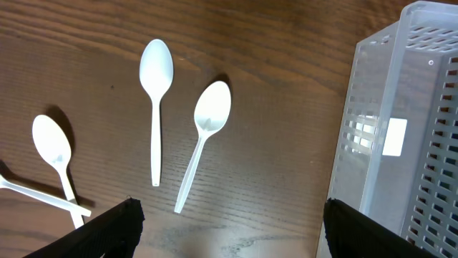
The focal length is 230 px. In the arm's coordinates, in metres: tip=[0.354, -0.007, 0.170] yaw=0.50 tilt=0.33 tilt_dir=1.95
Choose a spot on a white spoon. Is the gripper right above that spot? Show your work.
White spoon: pixel (50, 139)
Going straight down, the gripper lands at: (223, 138)
Gap right in the picture ≈ -0.196 m
Gap up in the picture ≈ -0.001 m
Picture right, in the arm's axes = (cos(yaw), sin(yaw)) = (cos(0.50), sin(0.50)) = (0.878, 0.479)
Picture up, in the arm's axes = (-sin(yaw), cos(yaw)) = (-0.479, 0.878)
Move = gap right × picture right + gap up × picture up = -0.196 × (0.878, 0.479) + (-0.001) × (-0.479, 0.878) = (-0.172, -0.095) m
New position = tip + move = (0.354, -0.007) + (-0.172, -0.095) = (0.182, -0.102) m
Distance to move = √((-0.172)² + (-0.095)²) = 0.196 m
Lined up (within 0.02 m)? 0.196 ≥ 0.02, so no
